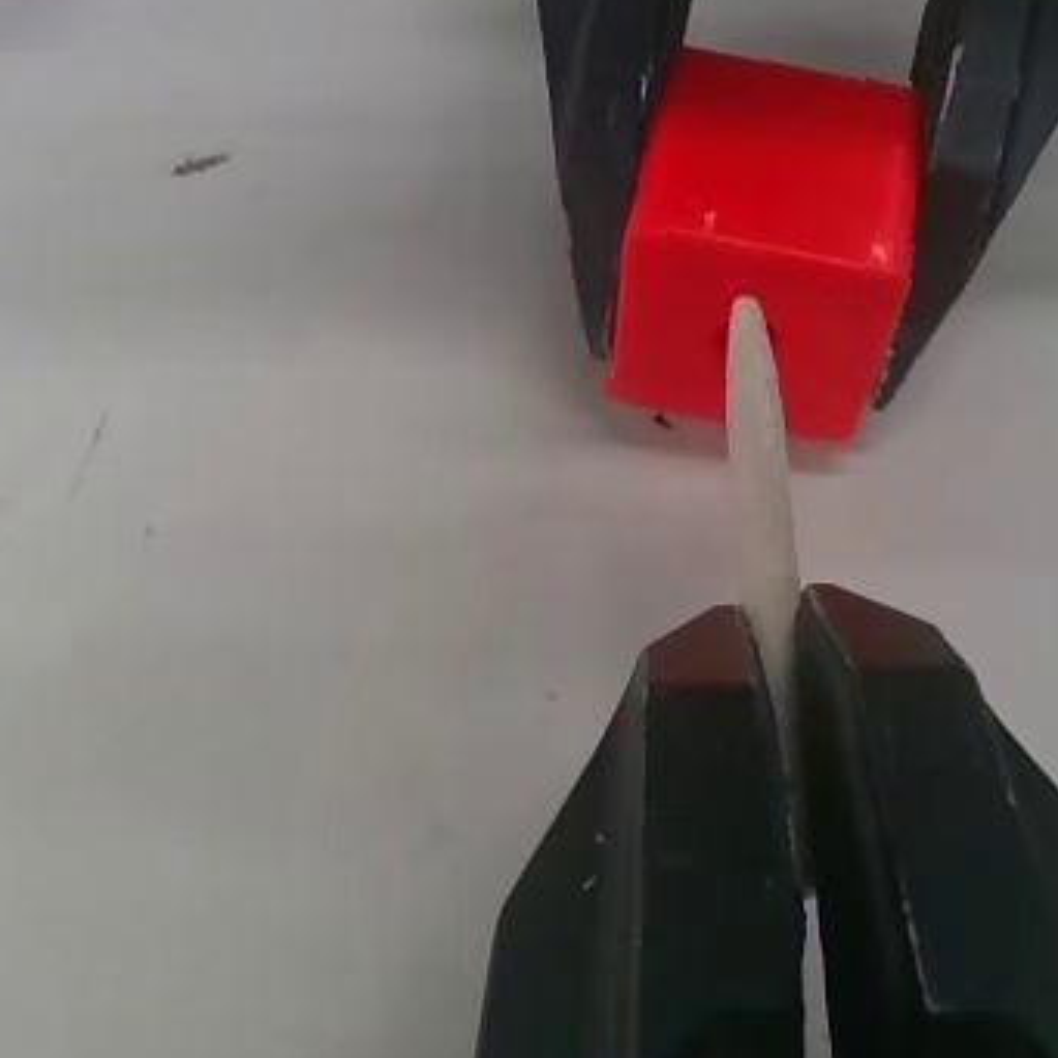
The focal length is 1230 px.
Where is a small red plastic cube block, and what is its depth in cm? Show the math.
Position in the image: (780, 172)
Opposite edges: (627, 221), (911, 271)
Size in pixels = sqrt((911 - 627)**2 + (271 - 221)**2) = 288 px
Real size ~ 2.9 cm
Depth = focal length * real size / size in pixels = 1230 * 2.9 / 288 = 12.4 cm
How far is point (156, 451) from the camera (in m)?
0.145
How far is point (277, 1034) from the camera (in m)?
0.110
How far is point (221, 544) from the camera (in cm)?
13.8
